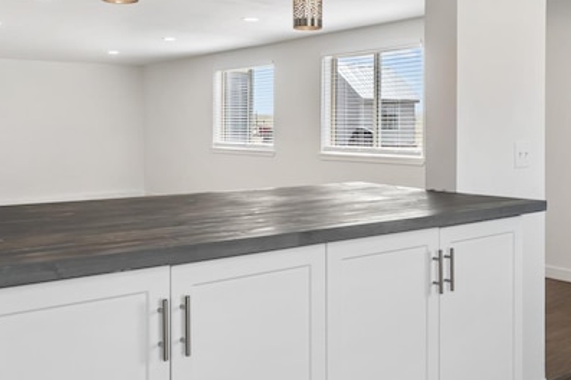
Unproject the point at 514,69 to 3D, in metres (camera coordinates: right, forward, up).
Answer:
(1.00, 2.79, 0.53)

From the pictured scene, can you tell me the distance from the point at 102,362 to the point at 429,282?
3.19 ft

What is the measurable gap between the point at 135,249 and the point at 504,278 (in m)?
1.29

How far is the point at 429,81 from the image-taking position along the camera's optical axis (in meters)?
2.71

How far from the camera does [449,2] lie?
2573 mm

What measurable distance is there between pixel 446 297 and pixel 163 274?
94 centimetres

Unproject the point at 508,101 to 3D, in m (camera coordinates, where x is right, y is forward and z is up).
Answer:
(0.97, 2.78, 0.38)

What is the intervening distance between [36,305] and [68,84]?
9.74 metres

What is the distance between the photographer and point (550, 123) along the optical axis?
5.16 metres

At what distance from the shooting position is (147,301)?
1415 mm

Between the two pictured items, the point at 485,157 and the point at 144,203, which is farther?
the point at 485,157

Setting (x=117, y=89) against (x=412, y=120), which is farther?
(x=117, y=89)

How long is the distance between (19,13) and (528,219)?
4903mm

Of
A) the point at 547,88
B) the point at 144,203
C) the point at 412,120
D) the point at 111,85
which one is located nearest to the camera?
the point at 144,203

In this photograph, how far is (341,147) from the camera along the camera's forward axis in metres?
6.87

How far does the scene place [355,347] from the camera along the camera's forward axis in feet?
5.83

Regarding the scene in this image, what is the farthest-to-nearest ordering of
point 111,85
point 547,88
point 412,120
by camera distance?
point 111,85 → point 412,120 → point 547,88

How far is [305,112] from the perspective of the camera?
23.8 feet

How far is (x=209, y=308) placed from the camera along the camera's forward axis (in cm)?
150

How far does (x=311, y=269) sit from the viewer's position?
65.8 inches

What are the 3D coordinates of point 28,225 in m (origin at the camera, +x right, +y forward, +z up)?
(-0.67, 1.74, -0.09)

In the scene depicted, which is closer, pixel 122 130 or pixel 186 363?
pixel 186 363

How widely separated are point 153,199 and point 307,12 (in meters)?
0.98
